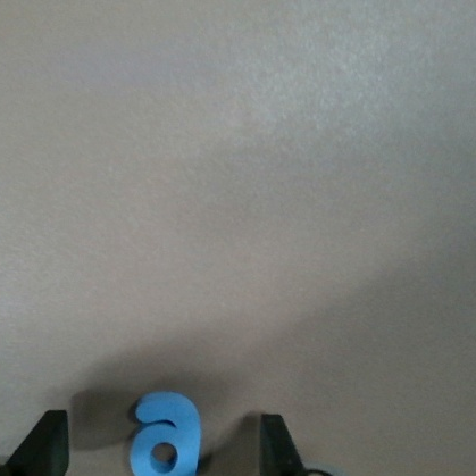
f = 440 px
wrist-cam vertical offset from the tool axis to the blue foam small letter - 0.7 in up
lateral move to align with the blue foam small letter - 0.1 in to the right
